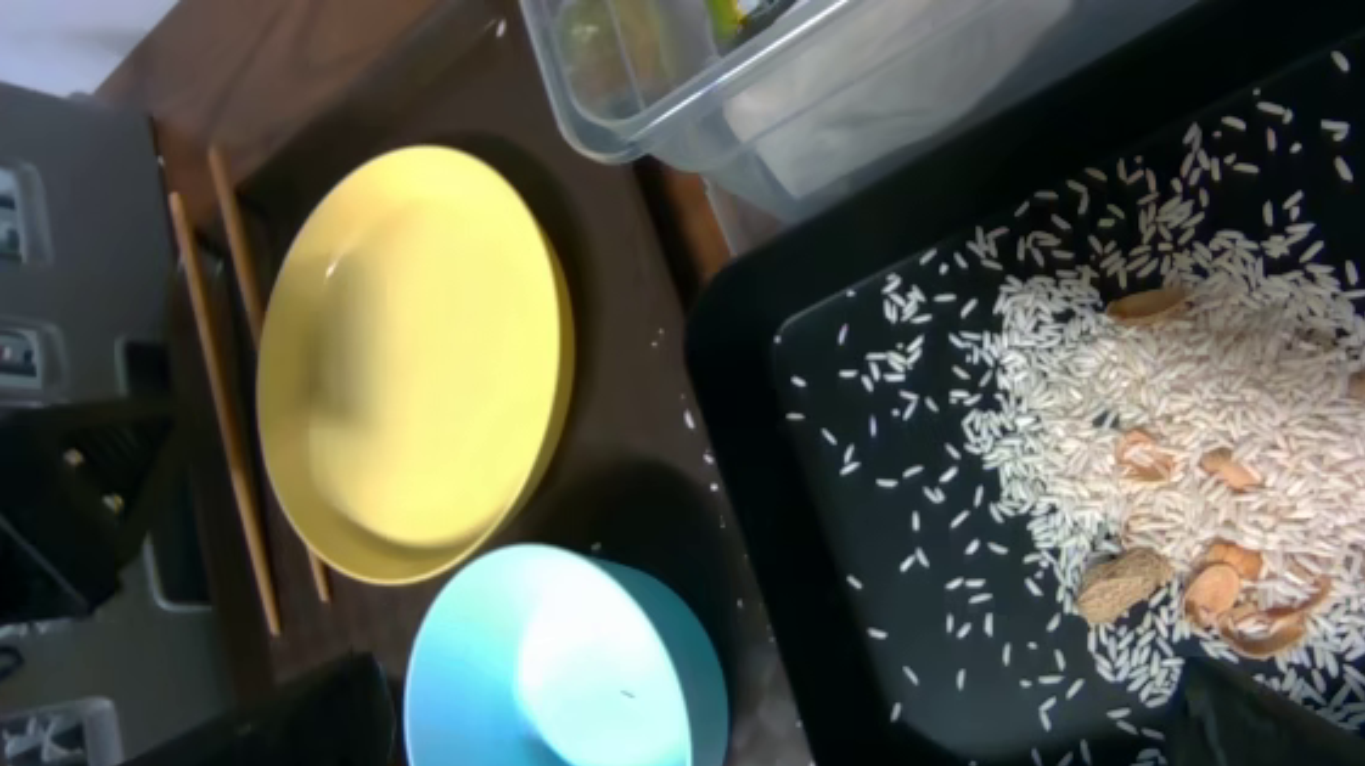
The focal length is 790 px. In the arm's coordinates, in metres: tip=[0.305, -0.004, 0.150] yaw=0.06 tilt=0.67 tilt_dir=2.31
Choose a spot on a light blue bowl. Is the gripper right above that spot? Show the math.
Light blue bowl: pixel (568, 694)
Where the gripper would land: (1005, 591)
Gap right in the picture ≈ -0.161 m
Gap up in the picture ≈ -0.048 m
Picture right, in the arm's axes = (cos(yaw), sin(yaw)) = (cos(0.06), sin(0.06)) = (0.998, 0.060)
Picture up, in the arm's axes = (-sin(yaw), cos(yaw)) = (-0.060, 0.998)
Move = gap right × picture right + gap up × picture up = -0.161 × (0.998, 0.060) + (-0.048) × (-0.060, 0.998) = (-0.158, -0.058) m
New position = tip + move = (0.305, -0.004) + (-0.158, -0.058) = (0.147, -0.062) m
Length of the move = √((-0.158)² + (-0.058)²) = 0.168 m
Lined up (within 0.02 m)? 0.168 ≥ 0.02, so no
